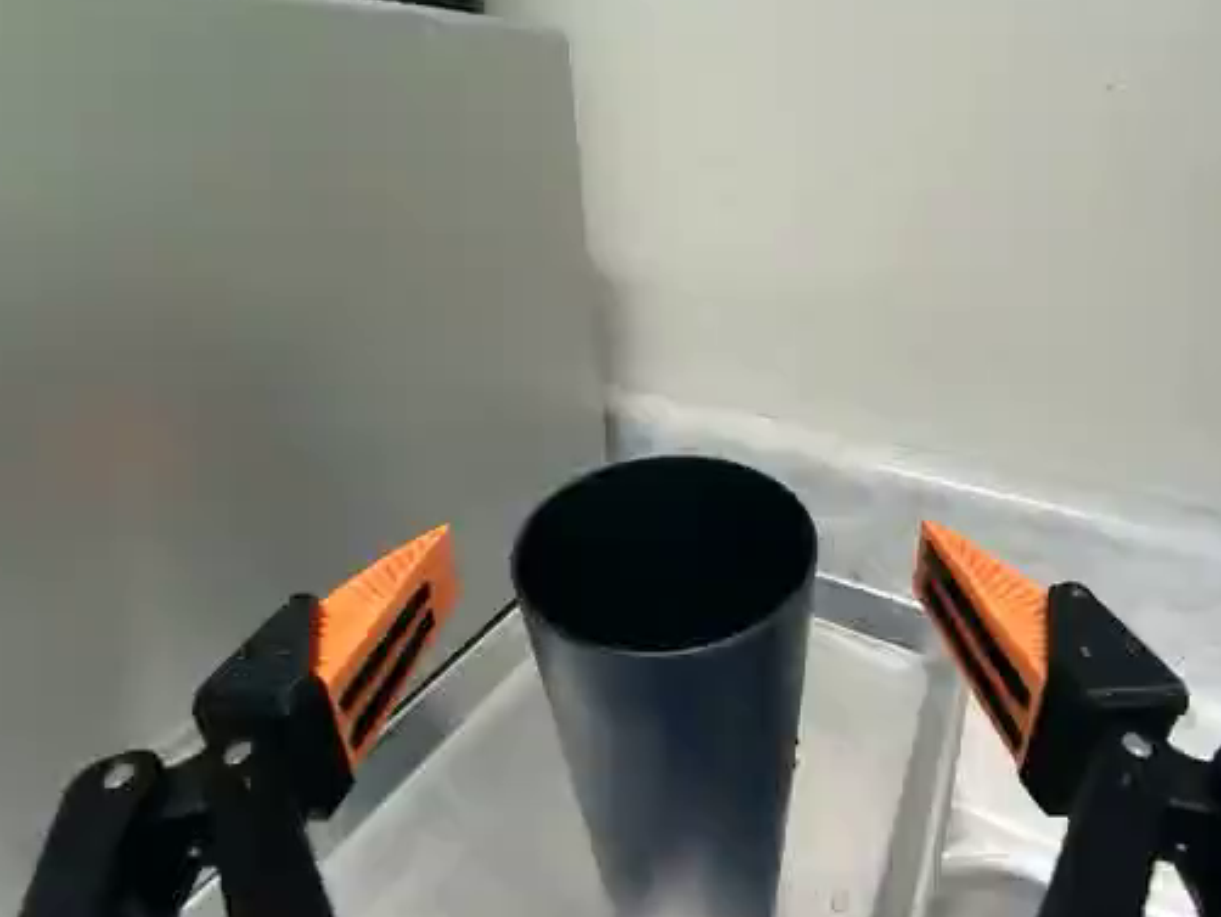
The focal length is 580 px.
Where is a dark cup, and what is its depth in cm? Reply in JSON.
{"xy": [662, 572], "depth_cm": 21.6}
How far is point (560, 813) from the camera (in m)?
0.26
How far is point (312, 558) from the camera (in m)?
0.23
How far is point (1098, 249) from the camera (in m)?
0.27
